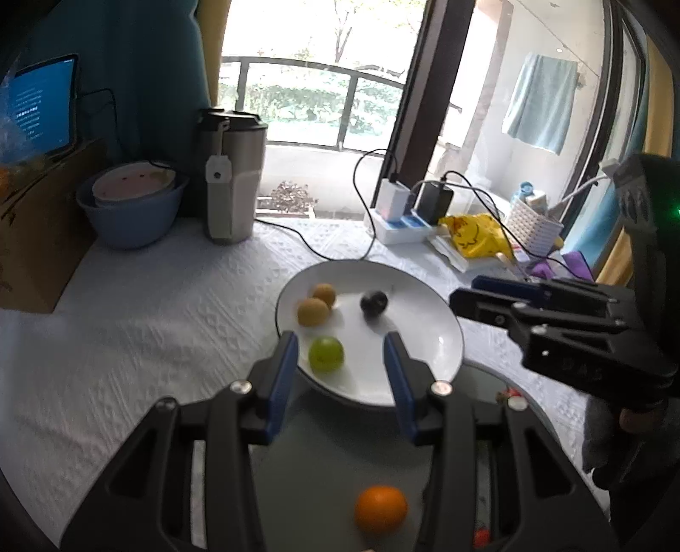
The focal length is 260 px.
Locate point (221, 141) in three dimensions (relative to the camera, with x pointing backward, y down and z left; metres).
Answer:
(-0.218, -0.133, 0.117)

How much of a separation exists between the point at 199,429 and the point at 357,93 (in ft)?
6.523

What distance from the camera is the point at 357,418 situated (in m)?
0.180

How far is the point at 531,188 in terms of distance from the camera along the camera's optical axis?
390 millimetres

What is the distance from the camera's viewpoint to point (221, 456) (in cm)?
4.9

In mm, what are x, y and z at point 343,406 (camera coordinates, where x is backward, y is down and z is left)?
(-186, 104, -4)

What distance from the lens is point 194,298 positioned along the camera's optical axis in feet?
0.773

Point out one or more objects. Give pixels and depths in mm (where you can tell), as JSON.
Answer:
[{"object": "white plate", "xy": [429, 314], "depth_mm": 266}, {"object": "steel tumbler", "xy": [232, 178], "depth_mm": 253}, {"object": "tablet", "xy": [43, 106]}, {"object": "blue bowl", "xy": [132, 204], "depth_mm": 204}, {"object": "dark plum", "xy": [374, 302], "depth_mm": 249}, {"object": "orange", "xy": [381, 508]}]

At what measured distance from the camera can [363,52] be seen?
1.299 meters

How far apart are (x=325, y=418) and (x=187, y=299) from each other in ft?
0.578

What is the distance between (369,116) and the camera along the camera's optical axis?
5.486 ft

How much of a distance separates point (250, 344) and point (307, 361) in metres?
0.057

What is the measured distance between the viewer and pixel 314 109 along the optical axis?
5.084 feet

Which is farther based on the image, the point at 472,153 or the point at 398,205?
the point at 472,153

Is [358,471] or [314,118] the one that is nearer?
[358,471]

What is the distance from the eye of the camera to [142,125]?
25.3 cm

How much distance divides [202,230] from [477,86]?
2236 millimetres

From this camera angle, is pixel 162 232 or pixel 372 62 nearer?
pixel 162 232
